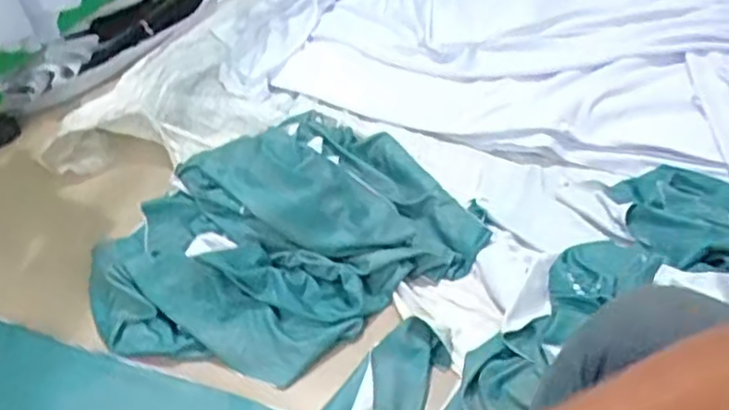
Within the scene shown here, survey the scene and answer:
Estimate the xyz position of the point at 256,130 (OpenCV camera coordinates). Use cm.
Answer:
(-15.6, -10.6, 102.1)

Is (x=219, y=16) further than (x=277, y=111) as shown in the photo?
Yes

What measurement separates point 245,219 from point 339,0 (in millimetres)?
591

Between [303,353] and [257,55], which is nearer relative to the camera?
[303,353]

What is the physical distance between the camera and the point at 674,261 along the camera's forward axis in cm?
75.2

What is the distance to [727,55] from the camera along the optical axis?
3.361 ft

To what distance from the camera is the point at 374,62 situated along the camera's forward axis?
1.090 meters

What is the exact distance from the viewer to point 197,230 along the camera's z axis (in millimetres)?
811

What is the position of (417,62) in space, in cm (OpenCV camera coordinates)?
(8.0, -21.7, 108.5)

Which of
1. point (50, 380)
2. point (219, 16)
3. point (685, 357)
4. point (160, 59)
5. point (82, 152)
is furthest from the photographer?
point (219, 16)

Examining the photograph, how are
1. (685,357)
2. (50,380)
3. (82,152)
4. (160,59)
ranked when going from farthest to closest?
(160,59) → (82,152) → (50,380) → (685,357)

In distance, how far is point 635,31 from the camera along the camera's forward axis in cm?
111.6

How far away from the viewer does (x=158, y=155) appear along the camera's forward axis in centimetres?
101.3

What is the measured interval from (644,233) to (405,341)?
306 mm

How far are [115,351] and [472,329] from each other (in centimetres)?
38.1

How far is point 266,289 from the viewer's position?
76.9cm

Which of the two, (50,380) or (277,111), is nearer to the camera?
(50,380)

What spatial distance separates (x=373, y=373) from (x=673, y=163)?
0.501 metres

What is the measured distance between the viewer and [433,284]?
0.811m

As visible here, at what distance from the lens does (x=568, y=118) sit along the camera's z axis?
3.224 feet

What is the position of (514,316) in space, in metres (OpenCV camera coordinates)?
(0.157, 0.117, 0.744)

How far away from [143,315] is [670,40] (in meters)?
0.836

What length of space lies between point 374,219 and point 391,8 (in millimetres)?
524
